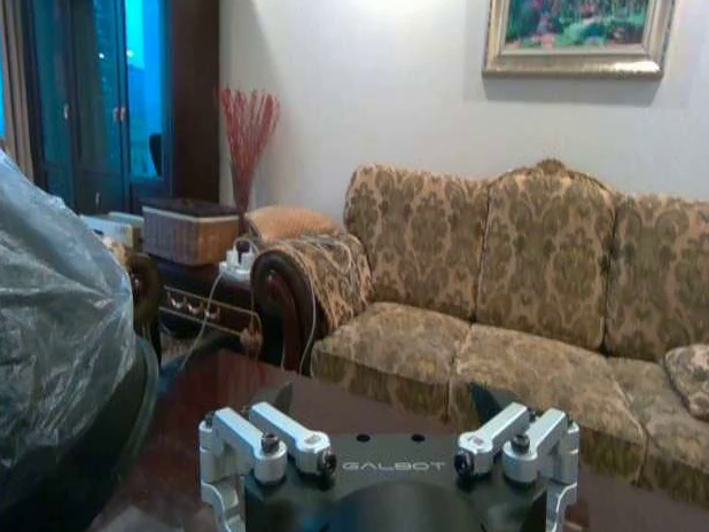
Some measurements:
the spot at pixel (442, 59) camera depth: 2089 millimeters
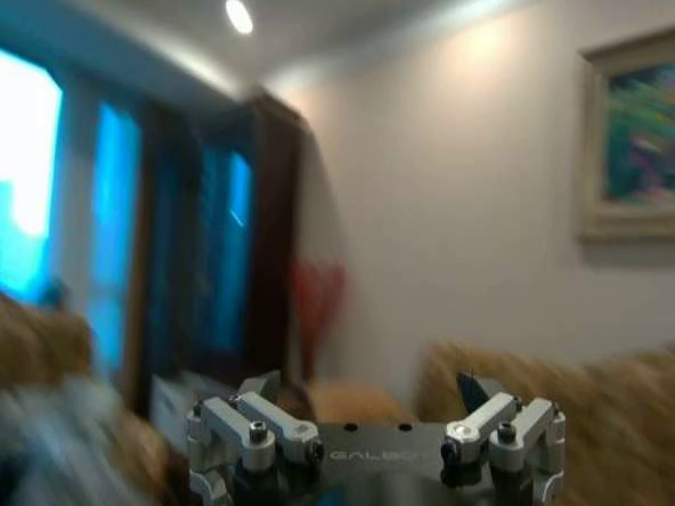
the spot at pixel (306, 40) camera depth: 2820 millimeters
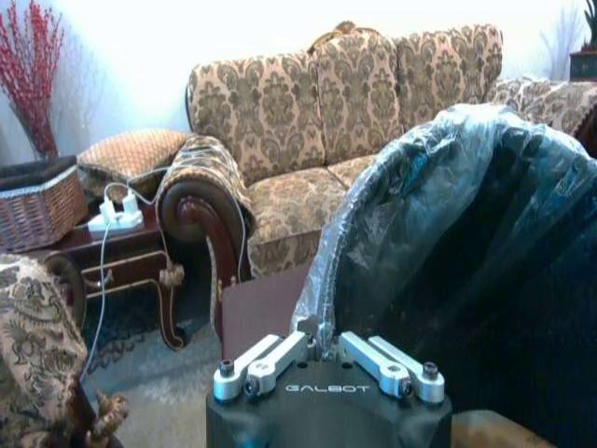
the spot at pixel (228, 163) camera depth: 1531 millimeters
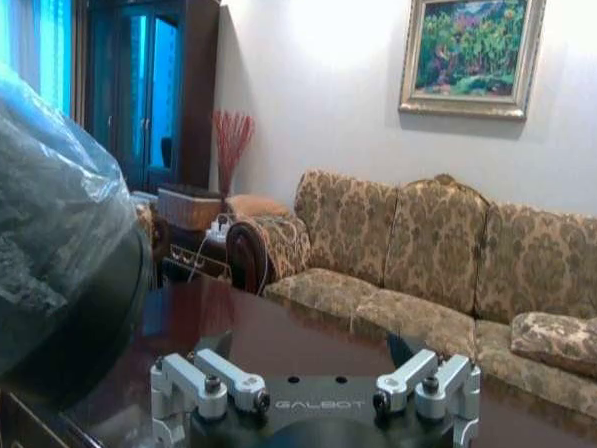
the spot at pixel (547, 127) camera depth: 2047 millimeters
